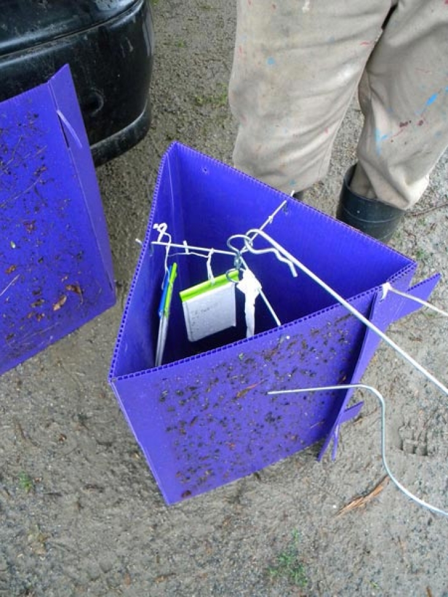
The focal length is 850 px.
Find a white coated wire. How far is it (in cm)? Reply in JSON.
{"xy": [383, 436], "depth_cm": 141.3}
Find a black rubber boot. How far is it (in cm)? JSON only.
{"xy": [367, 212], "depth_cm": 163.3}
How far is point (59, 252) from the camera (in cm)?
151.9
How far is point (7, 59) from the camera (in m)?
1.348
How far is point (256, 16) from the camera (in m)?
1.284
